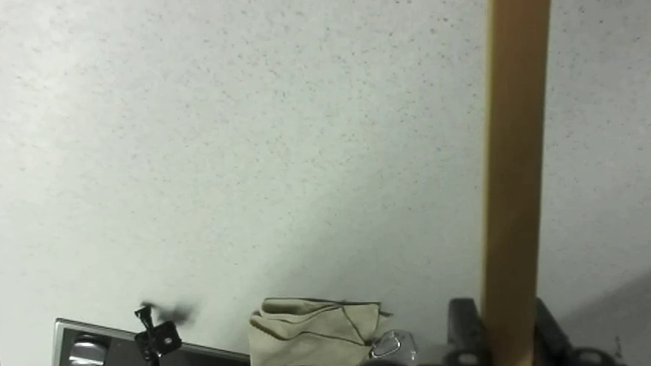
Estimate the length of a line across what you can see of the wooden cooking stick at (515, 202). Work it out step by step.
Actual size ≈ 1.4 cm
Edges: (484, 201), (540, 203)
Size in the image = √((540 − 484)² + (203 − 201)²) = 56 px
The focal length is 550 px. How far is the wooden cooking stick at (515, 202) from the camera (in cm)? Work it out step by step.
Distance from the camera = focal length × actual size / size in the image = 550 × 1.4 / 56 = 13.8 cm
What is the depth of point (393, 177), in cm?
43.2
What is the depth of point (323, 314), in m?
0.628
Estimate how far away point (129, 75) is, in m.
0.347
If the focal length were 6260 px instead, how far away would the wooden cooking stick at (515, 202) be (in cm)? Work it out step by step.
Distance from the camera = focal length × actual size / size in the image = 6260 × 1.4 / 56 = 156.5 cm
